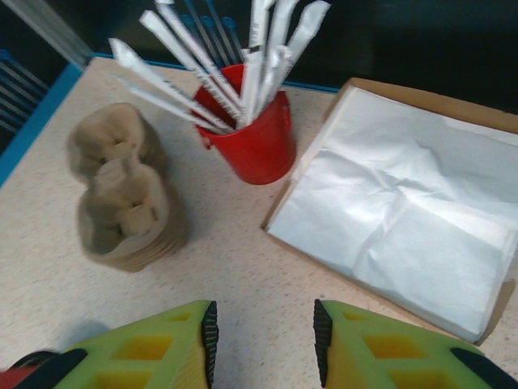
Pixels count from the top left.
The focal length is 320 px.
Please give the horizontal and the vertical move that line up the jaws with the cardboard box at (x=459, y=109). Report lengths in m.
Move 0.199 m right and 0.012 m up.
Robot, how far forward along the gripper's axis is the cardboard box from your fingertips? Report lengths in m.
Around 0.257 m forward.
